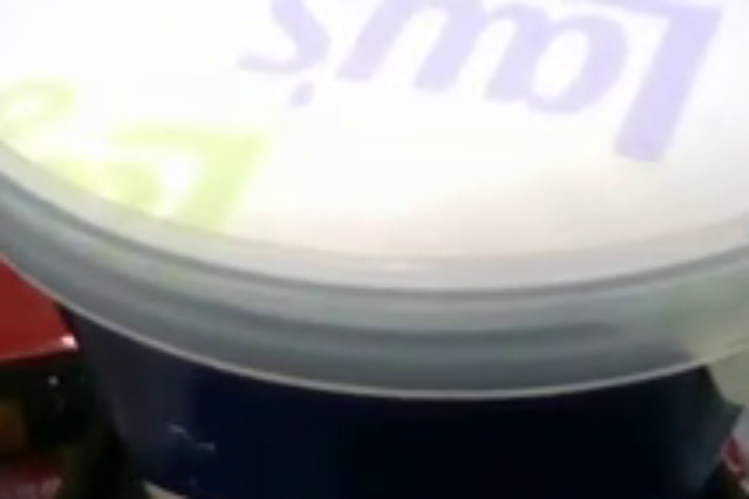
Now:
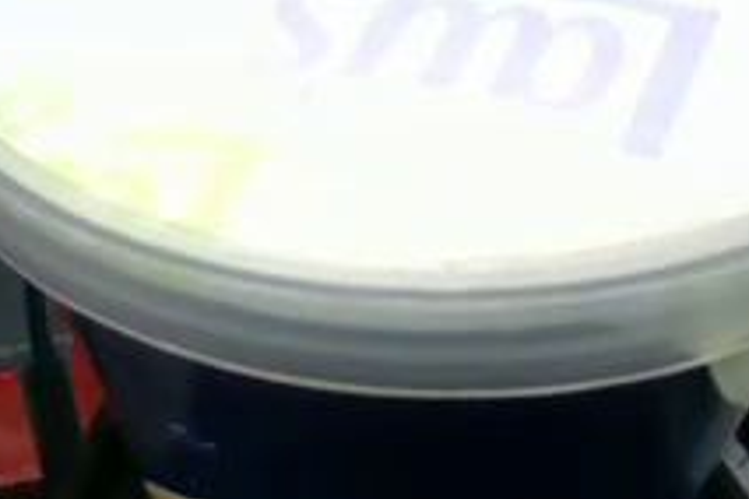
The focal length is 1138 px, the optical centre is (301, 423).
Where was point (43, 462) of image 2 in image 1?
hidden
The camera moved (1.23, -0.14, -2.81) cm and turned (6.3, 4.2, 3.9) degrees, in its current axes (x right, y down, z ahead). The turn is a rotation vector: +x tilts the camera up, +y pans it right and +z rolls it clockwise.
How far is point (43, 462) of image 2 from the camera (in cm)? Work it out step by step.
Same point in image 1: hidden, so can't triangulate
Depth ≈ 40.0 cm
